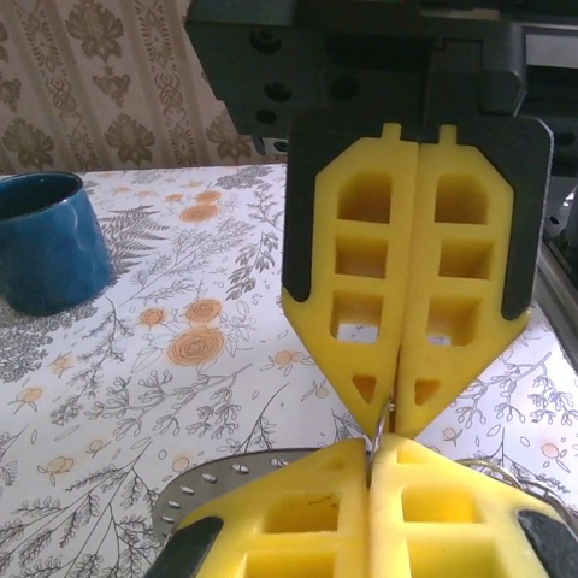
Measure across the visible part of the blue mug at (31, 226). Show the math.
Real size ≈ 11.7 cm
Edges: (13, 177), (62, 311)
Apparent size = sqrt((62 - 13)^2 + (311 - 177)^2) = 143 px
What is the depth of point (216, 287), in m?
0.390
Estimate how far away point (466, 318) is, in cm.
9.8
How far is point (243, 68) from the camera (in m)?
0.105
